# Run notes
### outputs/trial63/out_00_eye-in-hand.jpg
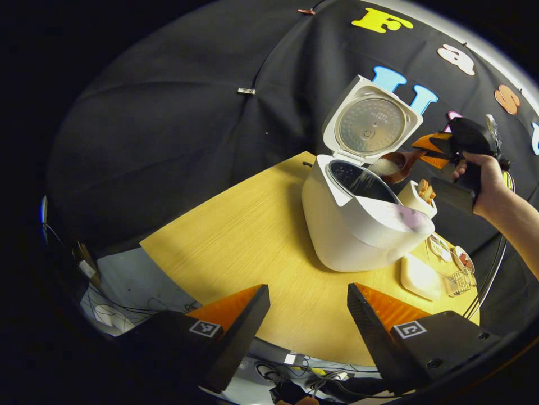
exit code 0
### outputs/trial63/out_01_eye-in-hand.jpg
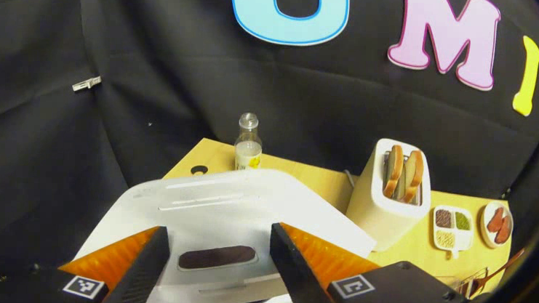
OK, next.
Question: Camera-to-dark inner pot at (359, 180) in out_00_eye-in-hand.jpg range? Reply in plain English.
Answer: Depth: 18.2 inches.

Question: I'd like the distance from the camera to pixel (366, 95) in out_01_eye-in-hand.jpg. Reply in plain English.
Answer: 20.7 inches.

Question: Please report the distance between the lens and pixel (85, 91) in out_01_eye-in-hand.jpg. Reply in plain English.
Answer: 22.3 inches from the camera.

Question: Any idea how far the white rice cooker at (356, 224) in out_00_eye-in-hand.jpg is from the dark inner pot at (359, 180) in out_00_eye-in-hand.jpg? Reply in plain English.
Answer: Approximately 11.0 inches.

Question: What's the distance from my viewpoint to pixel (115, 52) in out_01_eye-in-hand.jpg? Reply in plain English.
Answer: Close to 21.6 inches.

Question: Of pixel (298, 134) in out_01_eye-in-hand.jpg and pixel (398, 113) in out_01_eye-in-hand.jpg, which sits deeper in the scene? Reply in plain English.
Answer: That would be pixel (298, 134) in out_01_eye-in-hand.jpg.

